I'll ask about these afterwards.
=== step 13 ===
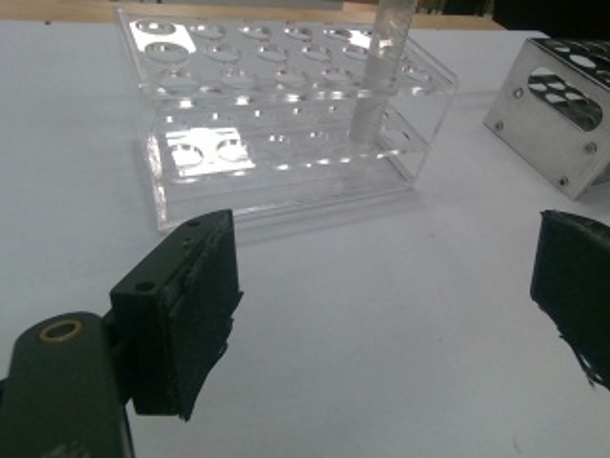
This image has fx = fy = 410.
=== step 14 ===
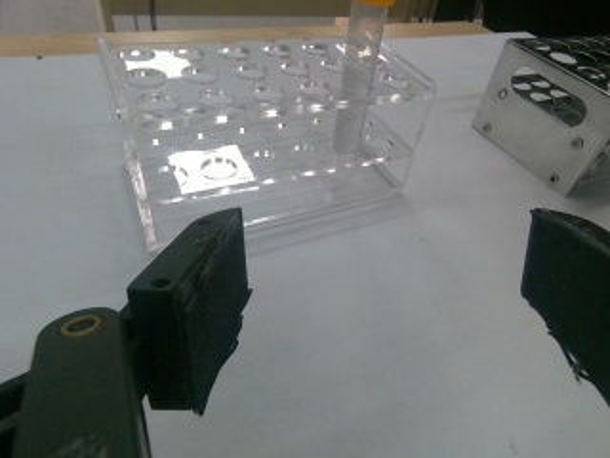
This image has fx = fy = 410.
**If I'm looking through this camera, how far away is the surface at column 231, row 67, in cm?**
~20.7 cm

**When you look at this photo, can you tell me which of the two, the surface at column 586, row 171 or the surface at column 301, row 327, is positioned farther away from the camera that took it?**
the surface at column 586, row 171

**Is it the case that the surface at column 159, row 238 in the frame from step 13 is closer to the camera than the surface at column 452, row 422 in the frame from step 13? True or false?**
false

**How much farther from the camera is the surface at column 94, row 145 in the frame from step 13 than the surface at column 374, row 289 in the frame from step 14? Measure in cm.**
3.6 cm

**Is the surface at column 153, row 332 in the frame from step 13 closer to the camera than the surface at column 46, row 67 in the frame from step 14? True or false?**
true

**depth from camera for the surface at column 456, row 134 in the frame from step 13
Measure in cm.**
~31.7 cm

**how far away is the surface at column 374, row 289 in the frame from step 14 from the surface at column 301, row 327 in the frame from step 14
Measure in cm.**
~4.3 cm

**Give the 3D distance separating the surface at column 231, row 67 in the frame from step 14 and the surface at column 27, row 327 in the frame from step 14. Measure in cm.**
~14.4 cm

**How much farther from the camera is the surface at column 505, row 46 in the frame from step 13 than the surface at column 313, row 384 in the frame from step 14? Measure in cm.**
32.3 cm

